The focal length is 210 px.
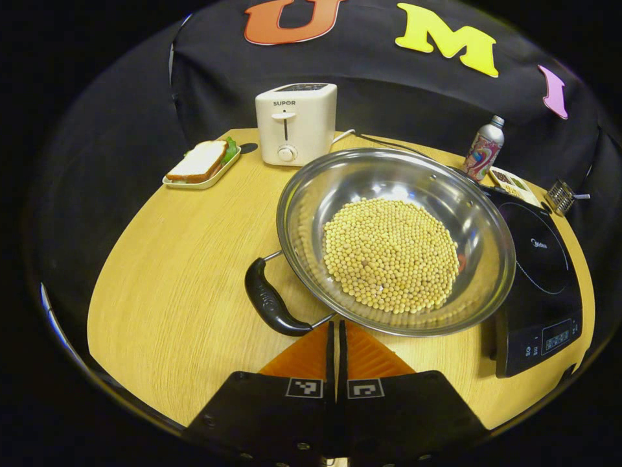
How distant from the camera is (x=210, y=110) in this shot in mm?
503

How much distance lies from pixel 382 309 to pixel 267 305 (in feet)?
0.34

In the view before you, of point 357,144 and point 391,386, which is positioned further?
point 357,144

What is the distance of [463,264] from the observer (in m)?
0.19

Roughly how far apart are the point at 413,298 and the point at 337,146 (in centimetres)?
38.8

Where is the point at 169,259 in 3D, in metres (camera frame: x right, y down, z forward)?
(-0.194, 0.037, 0.231)

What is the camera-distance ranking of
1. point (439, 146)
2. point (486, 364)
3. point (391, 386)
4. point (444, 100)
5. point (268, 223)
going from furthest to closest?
point (439, 146) > point (444, 100) > point (268, 223) > point (486, 364) > point (391, 386)

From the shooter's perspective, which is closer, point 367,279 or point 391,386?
point 391,386

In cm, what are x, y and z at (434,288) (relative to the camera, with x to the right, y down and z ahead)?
(12.4, 6.5, 17.7)

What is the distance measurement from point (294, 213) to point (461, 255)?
19.7cm

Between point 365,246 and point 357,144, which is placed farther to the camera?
point 357,144

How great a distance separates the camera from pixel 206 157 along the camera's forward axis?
33.1cm

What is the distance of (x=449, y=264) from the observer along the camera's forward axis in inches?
7.57

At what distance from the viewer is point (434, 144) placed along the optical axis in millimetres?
529

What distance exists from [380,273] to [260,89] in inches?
24.72

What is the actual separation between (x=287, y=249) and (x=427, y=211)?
0.20 metres

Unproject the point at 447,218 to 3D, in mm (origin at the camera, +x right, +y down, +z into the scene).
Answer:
(174, -23, 224)

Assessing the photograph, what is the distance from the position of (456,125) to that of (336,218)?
597 mm

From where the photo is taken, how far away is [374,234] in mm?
224

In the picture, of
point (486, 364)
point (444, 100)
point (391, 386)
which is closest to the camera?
point (391, 386)

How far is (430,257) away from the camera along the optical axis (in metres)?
0.20

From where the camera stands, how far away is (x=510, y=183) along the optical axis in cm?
30.6

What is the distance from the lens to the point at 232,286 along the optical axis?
20.7 centimetres
